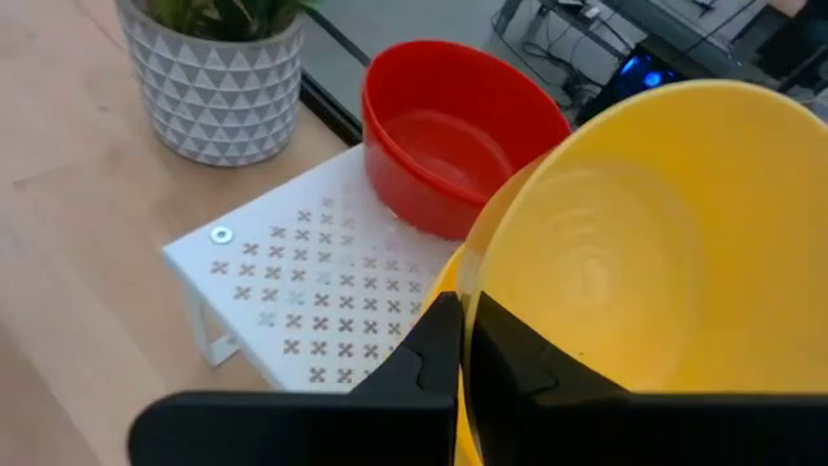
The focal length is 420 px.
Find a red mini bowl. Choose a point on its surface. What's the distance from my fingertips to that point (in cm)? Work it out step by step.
Where the fingertips would meet: pixel (455, 306), depth ≈ 10.9 cm
Red mini bowl: pixel (461, 121), depth ≈ 26.4 cm
Forward = object depth - fingertip depth = 26.4 - 10.9 = 15.5 cm
Right of the fingertips ≈ 1.8 cm
Down from the fingertips ≈ -9.0 cm
Total distance = √(forward² + right² + down²) = √(15.5² + 1.8² + (-9.0)²) = 18.0 cm
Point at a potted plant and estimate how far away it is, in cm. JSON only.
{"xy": [214, 47], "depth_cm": 28.1}
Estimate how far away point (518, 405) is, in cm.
6.3
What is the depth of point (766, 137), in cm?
11.6
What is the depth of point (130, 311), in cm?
28.7
